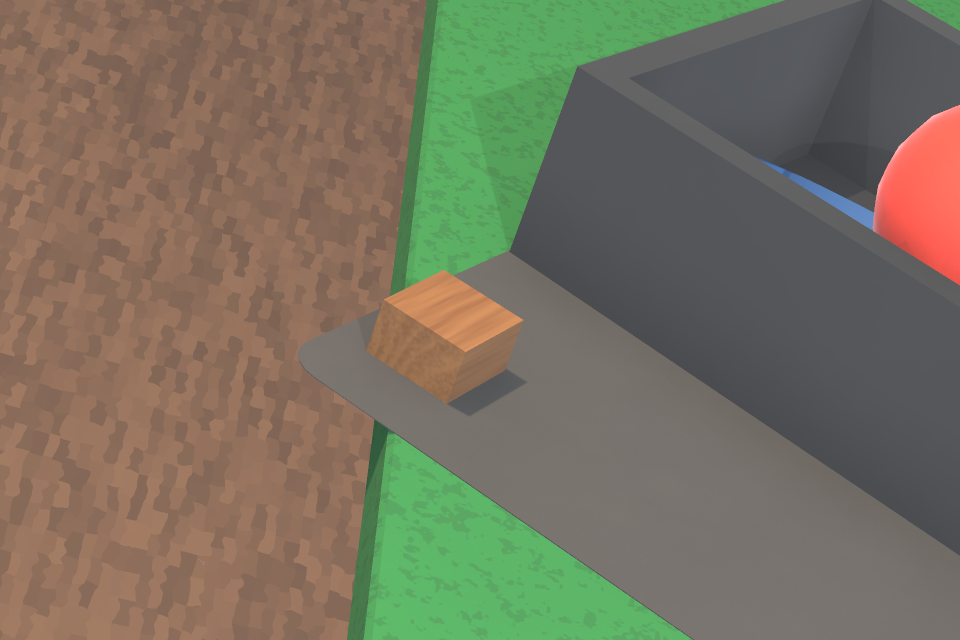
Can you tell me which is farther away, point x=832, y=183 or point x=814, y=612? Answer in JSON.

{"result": "point x=832, y=183"}

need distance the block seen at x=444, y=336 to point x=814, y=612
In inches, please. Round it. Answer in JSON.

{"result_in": 6}

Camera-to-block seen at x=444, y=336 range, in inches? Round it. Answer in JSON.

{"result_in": 33}

